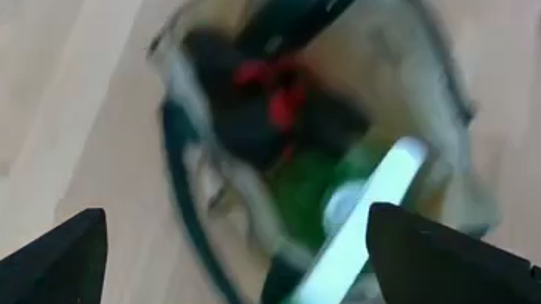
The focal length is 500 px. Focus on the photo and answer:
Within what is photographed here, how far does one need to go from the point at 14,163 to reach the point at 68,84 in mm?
75

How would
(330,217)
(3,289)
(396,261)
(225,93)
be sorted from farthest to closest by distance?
(225,93) > (330,217) > (396,261) > (3,289)

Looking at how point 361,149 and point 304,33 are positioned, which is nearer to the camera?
point 361,149

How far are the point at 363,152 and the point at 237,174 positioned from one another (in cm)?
6.4

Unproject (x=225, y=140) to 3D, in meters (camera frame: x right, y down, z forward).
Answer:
(-0.022, -0.006, 0.239)

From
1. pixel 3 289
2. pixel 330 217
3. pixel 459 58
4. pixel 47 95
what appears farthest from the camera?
pixel 459 58

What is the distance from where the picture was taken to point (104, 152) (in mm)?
369

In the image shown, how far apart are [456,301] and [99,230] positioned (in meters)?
0.063

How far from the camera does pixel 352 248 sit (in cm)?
19.9

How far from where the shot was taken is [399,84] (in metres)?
0.274

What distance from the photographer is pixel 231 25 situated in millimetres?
264

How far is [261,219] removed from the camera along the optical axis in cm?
24.1

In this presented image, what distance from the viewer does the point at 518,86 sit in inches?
17.78

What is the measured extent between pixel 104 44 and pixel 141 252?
17.1cm

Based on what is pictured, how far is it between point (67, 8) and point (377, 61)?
10.36 inches

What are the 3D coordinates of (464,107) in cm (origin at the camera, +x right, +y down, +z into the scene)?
(9.5, -2.2, 26.9)

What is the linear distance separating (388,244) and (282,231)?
0.467 feet

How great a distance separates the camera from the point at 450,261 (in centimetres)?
8.4

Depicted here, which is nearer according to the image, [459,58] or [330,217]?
[330,217]

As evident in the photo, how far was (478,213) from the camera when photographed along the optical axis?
0.251m

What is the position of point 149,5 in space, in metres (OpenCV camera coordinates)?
(-0.102, -0.124, 0.410)

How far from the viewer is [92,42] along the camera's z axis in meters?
0.392
